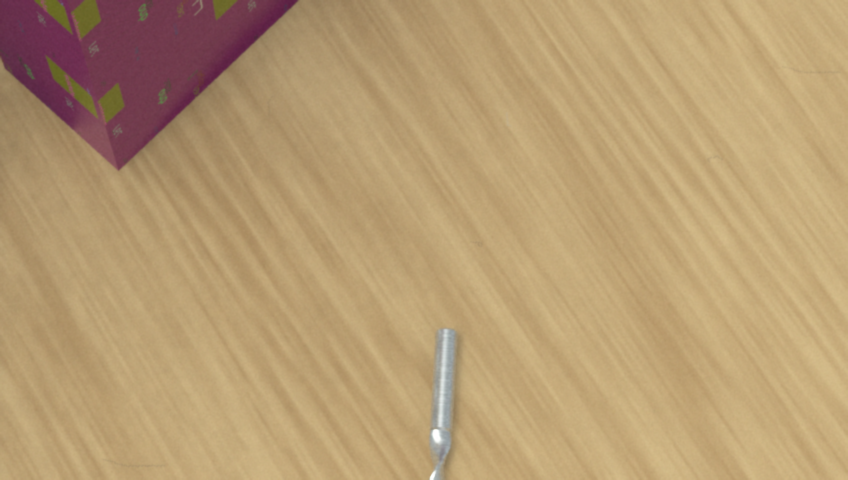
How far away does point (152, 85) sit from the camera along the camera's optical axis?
2.482 ft

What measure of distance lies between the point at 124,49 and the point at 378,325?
5.16 inches

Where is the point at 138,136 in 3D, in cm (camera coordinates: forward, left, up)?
(77.8, 9.9, 3.6)

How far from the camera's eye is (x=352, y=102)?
0.797m

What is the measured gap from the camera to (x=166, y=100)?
0.776 m

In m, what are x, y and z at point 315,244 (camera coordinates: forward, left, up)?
(0.778, 0.038, -0.002)

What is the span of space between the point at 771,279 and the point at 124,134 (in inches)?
9.01

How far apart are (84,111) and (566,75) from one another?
0.567ft

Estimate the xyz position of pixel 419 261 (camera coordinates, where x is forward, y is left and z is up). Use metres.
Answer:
(0.777, 0.002, -0.007)

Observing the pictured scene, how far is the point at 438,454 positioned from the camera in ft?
2.449

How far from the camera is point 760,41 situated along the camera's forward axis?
80.8 centimetres

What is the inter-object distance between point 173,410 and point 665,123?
0.201m

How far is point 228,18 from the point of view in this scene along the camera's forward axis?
769mm

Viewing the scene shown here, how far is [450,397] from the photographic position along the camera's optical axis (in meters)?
0.753

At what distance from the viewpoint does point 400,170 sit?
31.04 inches

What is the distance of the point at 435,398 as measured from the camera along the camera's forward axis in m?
0.752

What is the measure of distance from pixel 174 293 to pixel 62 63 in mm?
94

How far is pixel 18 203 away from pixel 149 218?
46mm
